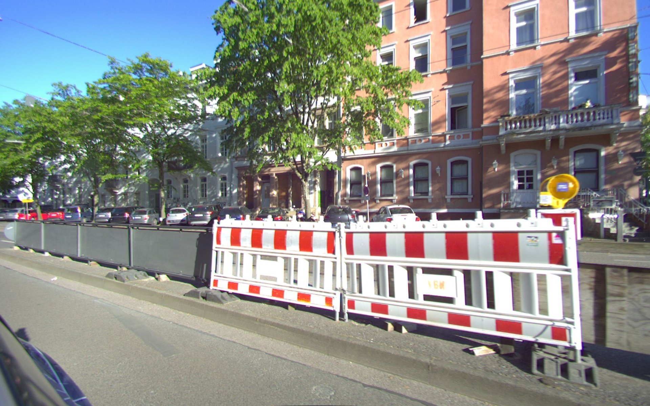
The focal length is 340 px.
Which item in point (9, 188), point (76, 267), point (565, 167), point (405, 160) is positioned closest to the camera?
point (76, 267)

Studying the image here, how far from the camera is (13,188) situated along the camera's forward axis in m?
52.5

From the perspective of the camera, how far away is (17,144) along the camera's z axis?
3583 cm

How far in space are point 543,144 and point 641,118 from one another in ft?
12.3

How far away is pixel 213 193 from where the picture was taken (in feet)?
102

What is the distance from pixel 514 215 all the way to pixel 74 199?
170 ft

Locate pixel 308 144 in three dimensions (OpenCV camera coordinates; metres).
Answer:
(-0.66, -3.12, 18.89)

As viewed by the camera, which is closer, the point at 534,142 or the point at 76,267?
the point at 76,267

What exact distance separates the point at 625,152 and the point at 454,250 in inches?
425

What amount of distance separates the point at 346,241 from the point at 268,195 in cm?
1424

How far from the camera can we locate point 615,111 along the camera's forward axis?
48.9 feet

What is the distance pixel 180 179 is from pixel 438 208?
81.9ft

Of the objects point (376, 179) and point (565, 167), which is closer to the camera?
point (565, 167)

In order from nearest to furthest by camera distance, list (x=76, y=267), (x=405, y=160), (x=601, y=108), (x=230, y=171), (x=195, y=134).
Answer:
(x=76, y=267) → (x=601, y=108) → (x=405, y=160) → (x=230, y=171) → (x=195, y=134)

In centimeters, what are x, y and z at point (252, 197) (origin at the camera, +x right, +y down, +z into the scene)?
(-578, -35, 2905)

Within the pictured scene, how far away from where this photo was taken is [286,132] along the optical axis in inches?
811

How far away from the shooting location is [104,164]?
29.9 m

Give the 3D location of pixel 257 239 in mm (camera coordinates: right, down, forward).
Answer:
(-2999, 1733, 16181)

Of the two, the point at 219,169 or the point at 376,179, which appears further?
the point at 219,169

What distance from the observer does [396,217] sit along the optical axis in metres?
16.1

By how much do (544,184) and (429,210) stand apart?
6.08 m

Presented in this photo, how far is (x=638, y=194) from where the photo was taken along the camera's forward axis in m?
15.2

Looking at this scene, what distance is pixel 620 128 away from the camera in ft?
48.8
